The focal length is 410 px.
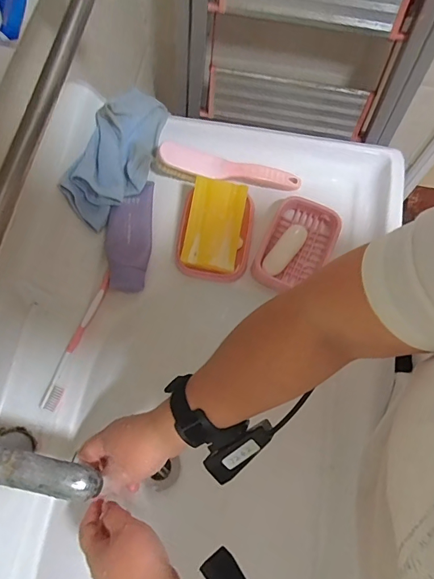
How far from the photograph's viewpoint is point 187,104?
90.2 centimetres

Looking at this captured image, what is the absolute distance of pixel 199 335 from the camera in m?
0.60

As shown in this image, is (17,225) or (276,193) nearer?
(17,225)

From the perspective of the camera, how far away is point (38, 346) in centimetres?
48.6

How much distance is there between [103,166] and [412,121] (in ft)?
2.57

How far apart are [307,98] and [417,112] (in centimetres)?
30.6

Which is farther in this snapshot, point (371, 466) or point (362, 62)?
point (362, 62)

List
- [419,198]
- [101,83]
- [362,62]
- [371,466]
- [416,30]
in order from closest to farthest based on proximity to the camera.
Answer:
1. [371,466]
2. [101,83]
3. [416,30]
4. [362,62]
5. [419,198]

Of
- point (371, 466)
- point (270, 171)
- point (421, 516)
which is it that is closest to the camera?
point (421, 516)

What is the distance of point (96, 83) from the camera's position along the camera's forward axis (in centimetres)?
58.7

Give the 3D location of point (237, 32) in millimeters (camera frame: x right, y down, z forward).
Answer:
(39, -482, 764)

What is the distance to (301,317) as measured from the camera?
0.28m

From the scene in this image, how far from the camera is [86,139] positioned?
0.54 meters

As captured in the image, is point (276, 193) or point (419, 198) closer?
point (276, 193)

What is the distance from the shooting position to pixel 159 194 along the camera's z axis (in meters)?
0.57

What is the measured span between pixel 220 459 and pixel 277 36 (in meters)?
0.75

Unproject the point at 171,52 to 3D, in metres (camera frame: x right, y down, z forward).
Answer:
(-0.092, -0.475, 0.815)

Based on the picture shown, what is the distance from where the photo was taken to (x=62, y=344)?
0.49 m

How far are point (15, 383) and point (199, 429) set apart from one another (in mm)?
244

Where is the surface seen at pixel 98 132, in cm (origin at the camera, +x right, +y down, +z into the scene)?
(-15.3, -20.3, 52.5)

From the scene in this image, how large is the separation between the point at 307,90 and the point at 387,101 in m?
0.17

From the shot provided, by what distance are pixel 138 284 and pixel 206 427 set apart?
21.5 cm

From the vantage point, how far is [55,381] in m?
0.48
